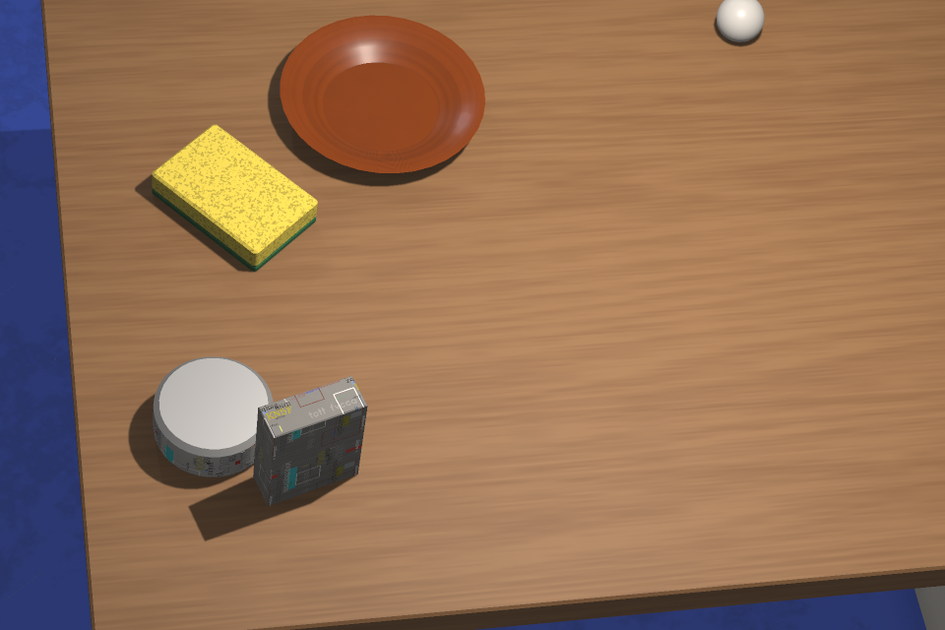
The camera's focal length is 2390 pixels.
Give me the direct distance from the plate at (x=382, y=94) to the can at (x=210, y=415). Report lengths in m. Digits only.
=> 0.4
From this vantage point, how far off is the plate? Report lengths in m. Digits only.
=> 1.9
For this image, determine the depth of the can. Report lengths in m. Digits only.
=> 1.7
